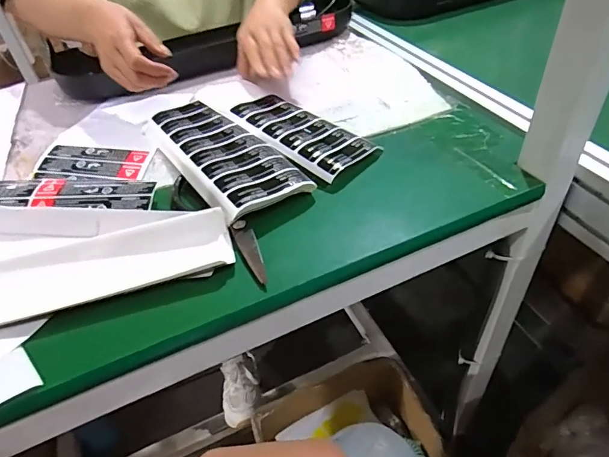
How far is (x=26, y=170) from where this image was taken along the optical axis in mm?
515

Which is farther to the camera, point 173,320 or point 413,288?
point 413,288

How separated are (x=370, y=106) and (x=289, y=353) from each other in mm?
799

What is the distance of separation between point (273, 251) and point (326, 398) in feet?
2.284

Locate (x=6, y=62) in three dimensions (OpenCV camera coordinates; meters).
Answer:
(-1.192, -0.665, 1.762)

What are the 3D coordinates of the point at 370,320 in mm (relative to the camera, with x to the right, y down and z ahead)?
(175, 245, 1170)

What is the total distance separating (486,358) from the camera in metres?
0.673

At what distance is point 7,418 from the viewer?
310mm

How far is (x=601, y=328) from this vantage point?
40.18 inches

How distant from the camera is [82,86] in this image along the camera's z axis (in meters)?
0.646

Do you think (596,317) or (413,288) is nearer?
(596,317)

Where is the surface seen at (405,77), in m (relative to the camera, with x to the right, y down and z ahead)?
(0.139, -0.207, 0.605)

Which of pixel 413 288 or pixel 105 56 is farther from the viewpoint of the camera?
pixel 413 288

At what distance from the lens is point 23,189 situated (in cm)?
45.0

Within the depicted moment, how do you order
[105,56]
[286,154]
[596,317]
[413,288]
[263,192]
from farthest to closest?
[413,288] → [596,317] → [105,56] → [286,154] → [263,192]

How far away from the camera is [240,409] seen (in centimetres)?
96.5

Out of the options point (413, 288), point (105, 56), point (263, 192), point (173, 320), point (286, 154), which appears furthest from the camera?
point (413, 288)

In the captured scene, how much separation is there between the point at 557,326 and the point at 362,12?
857mm

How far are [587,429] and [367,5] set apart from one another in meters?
0.907

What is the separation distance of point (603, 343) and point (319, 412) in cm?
67.0

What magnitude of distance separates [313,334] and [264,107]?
809 mm

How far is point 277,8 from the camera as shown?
0.607m

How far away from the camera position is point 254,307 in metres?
0.361
